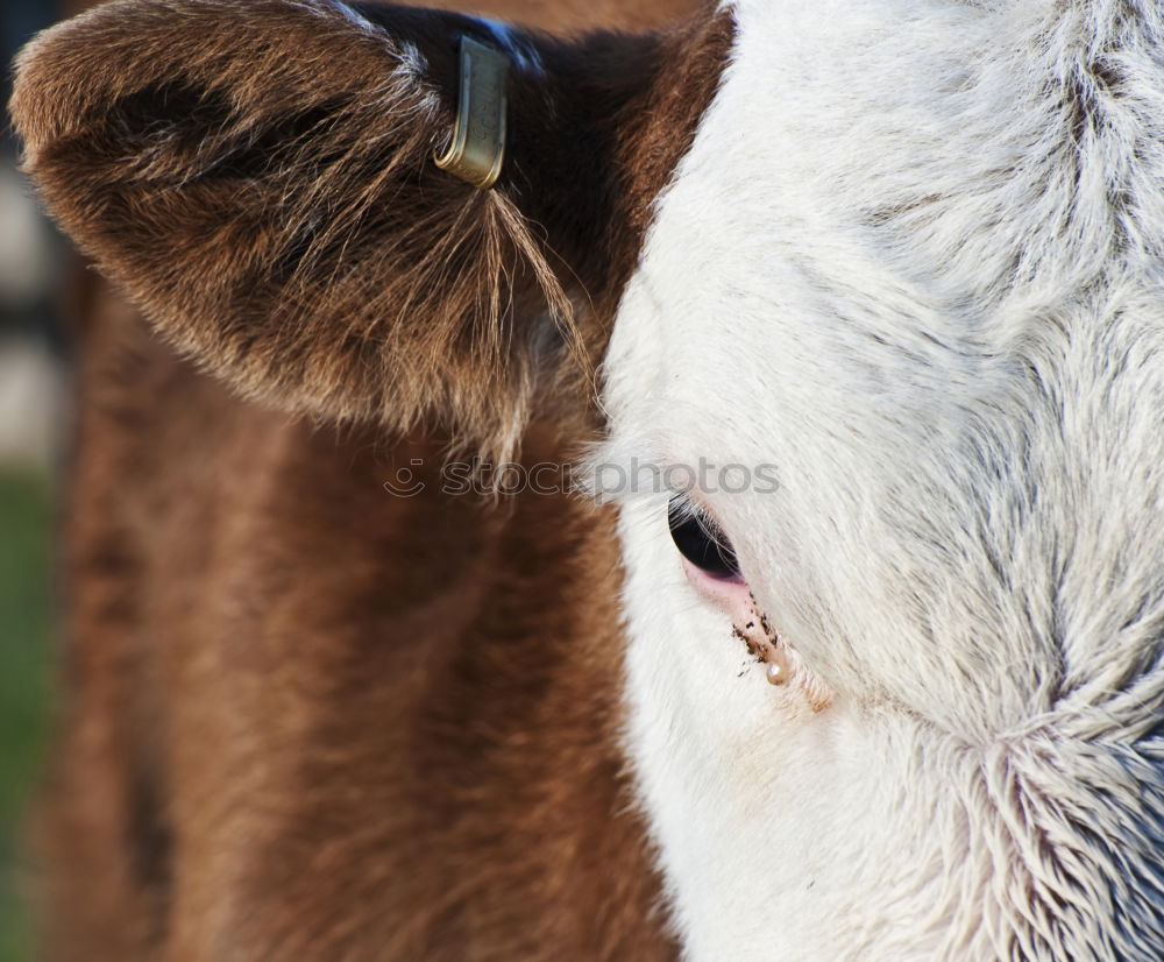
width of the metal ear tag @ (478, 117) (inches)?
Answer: 0.4 inches
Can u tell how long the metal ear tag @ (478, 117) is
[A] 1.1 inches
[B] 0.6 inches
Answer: A
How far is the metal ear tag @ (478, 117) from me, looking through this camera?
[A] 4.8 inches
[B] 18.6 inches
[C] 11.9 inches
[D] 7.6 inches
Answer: B
